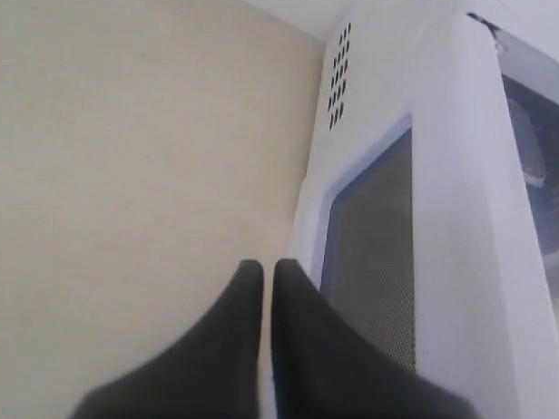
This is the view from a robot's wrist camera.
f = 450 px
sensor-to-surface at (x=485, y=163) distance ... 8.5 inches
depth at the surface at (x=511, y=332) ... 6.8 inches
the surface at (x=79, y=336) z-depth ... 13.3 inches
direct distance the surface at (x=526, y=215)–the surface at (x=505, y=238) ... 0.9 inches
